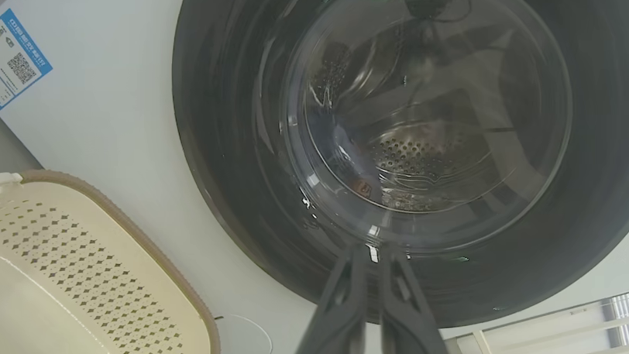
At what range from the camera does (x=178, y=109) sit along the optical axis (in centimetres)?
41.3

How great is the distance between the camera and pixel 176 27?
1.258 ft

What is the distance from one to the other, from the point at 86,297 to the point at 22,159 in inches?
7.51

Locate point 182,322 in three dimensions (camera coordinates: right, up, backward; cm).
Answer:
(-16.4, -18.4, -49.3)

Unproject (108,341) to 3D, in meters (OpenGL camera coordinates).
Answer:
(-0.263, -0.213, -0.514)

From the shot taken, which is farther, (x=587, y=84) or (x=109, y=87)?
(x=109, y=87)

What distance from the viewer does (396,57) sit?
39.8 cm

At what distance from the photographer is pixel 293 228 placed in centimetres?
45.5

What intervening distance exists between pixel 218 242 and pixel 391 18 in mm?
340

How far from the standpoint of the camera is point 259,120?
417mm

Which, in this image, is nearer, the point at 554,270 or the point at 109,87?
the point at 554,270

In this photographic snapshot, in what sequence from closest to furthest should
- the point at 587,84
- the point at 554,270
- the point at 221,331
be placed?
the point at 587,84, the point at 554,270, the point at 221,331

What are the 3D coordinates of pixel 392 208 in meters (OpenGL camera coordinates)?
(0.099, -0.041, -0.473)

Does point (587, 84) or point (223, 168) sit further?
point (223, 168)

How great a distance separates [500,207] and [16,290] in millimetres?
564

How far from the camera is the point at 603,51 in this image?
0.299 metres

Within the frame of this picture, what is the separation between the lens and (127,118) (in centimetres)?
46.6

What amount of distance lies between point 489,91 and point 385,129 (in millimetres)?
121

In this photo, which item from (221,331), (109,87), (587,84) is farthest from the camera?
(221,331)

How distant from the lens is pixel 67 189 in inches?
16.73

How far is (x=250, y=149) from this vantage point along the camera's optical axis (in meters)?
0.425

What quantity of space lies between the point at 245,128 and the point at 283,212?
0.104m

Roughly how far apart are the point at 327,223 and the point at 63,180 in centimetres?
27.2
